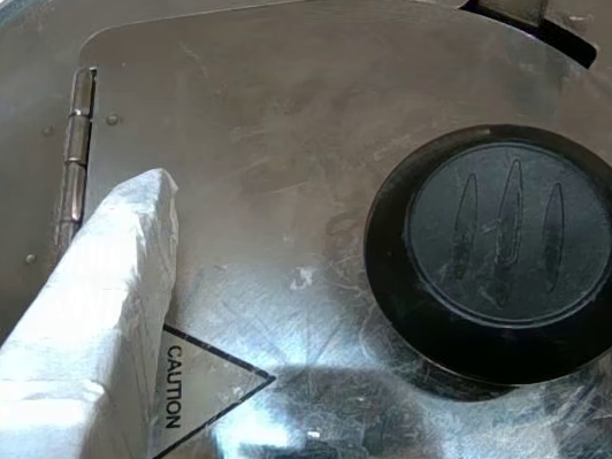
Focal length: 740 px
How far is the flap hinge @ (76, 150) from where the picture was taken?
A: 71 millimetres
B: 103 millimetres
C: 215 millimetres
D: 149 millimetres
D: 149 millimetres
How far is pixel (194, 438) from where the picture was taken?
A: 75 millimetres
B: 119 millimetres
B: 119 millimetres
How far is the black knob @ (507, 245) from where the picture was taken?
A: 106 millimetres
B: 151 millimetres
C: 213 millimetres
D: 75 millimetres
A: 106 millimetres
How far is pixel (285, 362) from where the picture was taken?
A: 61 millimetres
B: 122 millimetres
B: 122 millimetres
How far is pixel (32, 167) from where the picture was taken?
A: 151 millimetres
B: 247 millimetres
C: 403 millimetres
A: 151 millimetres
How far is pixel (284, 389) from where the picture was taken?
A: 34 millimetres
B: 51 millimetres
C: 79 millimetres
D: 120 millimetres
D: 120 millimetres
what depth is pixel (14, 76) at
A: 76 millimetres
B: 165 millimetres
B: 165 millimetres
